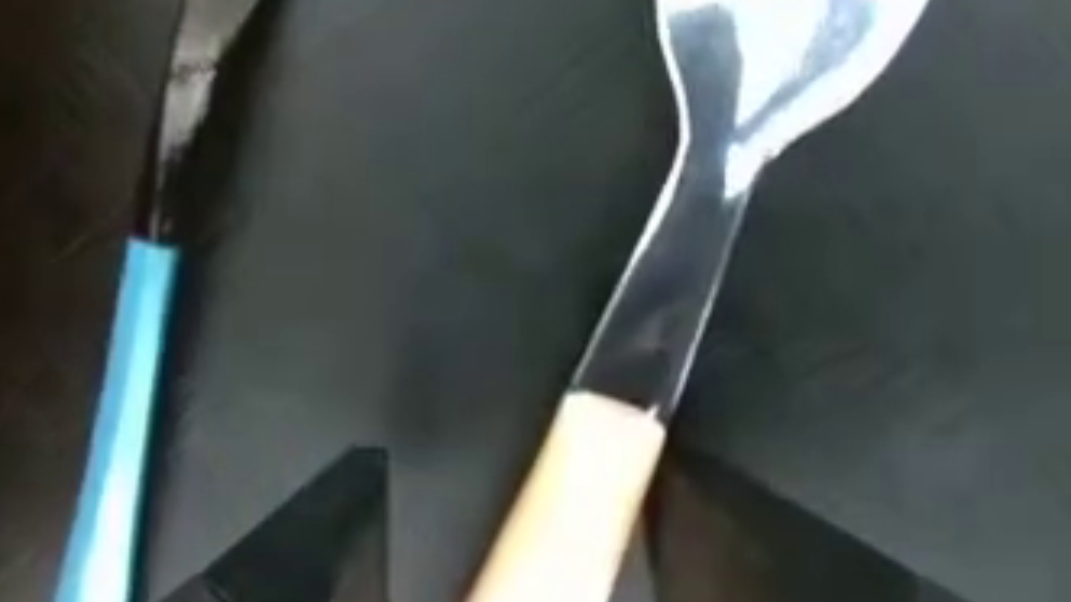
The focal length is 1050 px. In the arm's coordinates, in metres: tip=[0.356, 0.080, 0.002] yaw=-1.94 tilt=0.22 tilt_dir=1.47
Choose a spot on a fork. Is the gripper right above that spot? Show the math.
Fork: pixel (668, 334)
Going straight down, the gripper lands at: (509, 484)
Offset right in the picture ~ 0.014 m
Offset up in the picture ~ 0.015 m
Picture right, in the arm's axes = (cos(yaw), sin(yaw)) = (cos(-1.94), sin(-1.94)) = (-0.361, -0.933)
Picture up, in the arm's axes = (-sin(yaw), cos(yaw)) = (0.933, -0.361)
Move = offset right * picture right + offset up * picture up = 0.014 * (-0.361, -0.933) + 0.015 * (0.933, -0.361) = (0.009, -0.018) m
Target = tip + move = (0.356, 0.080) + (0.009, -0.018) = (0.365, 0.062) m
Length of the move = sqrt(0.009**2 + (-0.018)**2) = 0.02012 m
Lined up (within 0.02 m)? 0.02012 >= 0.02, so no
